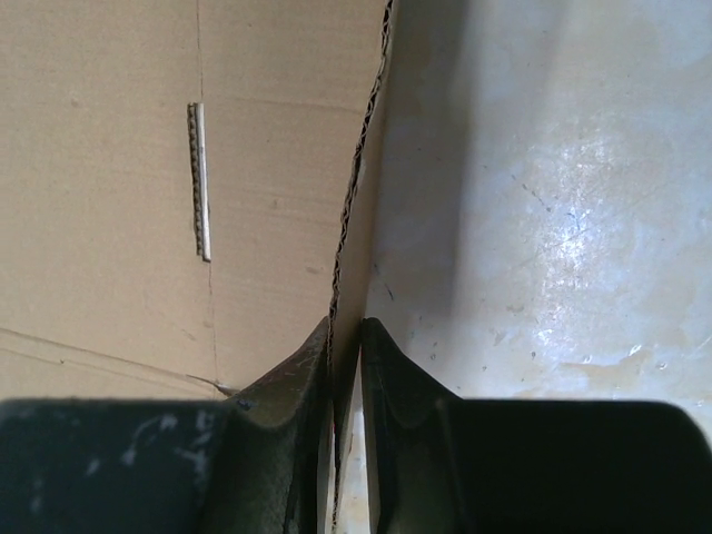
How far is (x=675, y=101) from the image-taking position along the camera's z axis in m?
0.117

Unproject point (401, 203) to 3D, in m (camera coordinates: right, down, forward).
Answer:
(0.015, -0.023, 0.147)

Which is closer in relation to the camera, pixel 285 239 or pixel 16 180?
pixel 285 239

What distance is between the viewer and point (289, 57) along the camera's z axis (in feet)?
0.451

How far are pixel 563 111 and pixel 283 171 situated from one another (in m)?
0.090

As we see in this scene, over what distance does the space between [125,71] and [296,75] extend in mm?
65

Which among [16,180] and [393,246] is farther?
[16,180]

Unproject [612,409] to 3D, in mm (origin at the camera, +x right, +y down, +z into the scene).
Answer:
(20, 11, 34)

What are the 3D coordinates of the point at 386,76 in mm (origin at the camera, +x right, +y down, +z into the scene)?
(9, -59, 133)

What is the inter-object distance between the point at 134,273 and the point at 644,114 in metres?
0.192

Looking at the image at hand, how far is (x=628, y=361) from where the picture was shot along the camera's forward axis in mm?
147

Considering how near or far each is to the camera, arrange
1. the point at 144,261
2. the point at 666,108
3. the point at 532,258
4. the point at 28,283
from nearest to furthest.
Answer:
the point at 666,108 < the point at 532,258 < the point at 144,261 < the point at 28,283

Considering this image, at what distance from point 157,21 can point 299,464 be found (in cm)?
15.1

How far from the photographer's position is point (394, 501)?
2.52 inches

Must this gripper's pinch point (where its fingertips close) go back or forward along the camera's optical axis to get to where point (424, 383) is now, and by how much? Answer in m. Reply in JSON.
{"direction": "back", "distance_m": 0.060}

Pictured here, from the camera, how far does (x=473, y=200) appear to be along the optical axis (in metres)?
0.140

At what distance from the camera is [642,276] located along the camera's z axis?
13.6 centimetres

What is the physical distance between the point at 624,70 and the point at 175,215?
0.513 ft

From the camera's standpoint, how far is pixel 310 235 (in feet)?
0.519

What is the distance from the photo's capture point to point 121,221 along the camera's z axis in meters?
0.177

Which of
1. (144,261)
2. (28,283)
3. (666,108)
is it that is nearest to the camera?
(666,108)

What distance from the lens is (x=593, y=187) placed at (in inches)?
5.12

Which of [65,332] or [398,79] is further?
[65,332]

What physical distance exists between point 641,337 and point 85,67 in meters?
0.216

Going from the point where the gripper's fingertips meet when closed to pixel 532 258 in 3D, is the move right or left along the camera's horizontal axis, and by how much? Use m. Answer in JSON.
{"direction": "right", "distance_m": 0.061}

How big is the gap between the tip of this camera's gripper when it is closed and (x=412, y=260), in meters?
0.033

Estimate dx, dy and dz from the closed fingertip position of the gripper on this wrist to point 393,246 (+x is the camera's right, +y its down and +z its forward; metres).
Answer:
(0.017, -0.029, 0.004)
